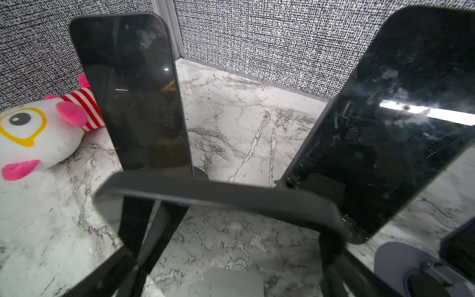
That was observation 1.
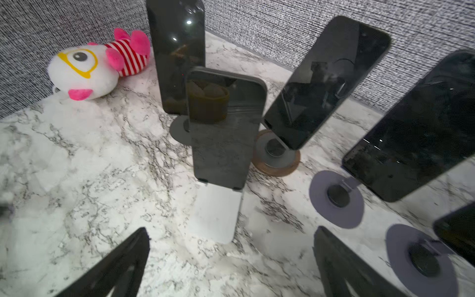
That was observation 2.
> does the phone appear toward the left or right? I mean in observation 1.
Left.
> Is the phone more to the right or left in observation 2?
Right.
